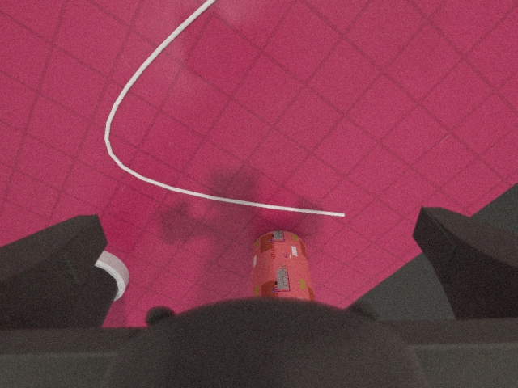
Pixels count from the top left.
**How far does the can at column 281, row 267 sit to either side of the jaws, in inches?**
right 1.0

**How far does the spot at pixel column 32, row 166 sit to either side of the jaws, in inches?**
left 9.2

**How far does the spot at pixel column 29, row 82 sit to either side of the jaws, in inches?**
left 8.0

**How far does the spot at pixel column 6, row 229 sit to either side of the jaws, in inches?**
left 11.8

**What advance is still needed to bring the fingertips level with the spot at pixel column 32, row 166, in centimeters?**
20.3

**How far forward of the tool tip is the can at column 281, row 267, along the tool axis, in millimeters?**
142

